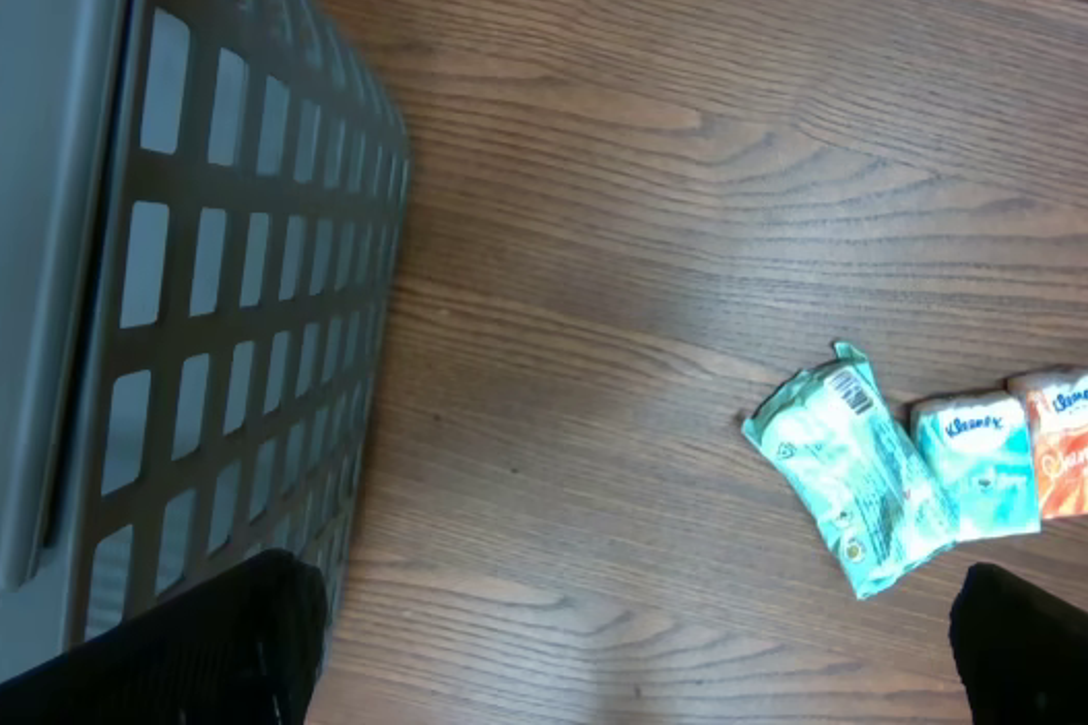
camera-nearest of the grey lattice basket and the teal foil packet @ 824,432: the grey lattice basket
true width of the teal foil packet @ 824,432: 6.4 cm
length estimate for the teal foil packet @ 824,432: 11.6 cm
